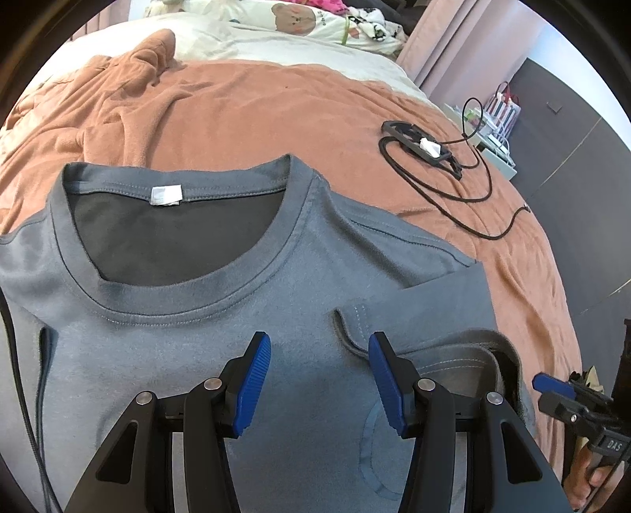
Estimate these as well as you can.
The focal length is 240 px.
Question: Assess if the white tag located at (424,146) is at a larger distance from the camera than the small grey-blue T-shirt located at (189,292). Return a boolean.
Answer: True

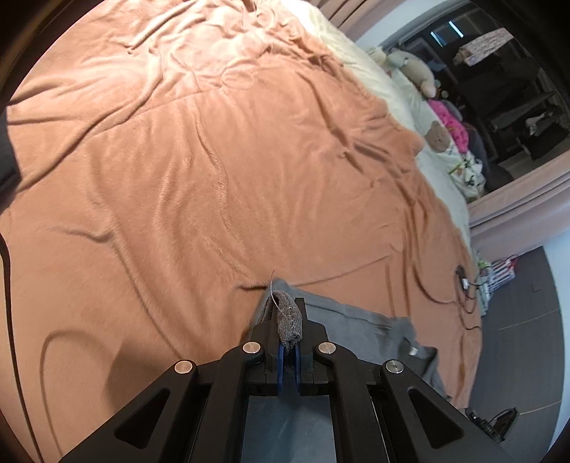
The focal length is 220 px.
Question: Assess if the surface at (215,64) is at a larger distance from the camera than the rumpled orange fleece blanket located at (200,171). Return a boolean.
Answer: True

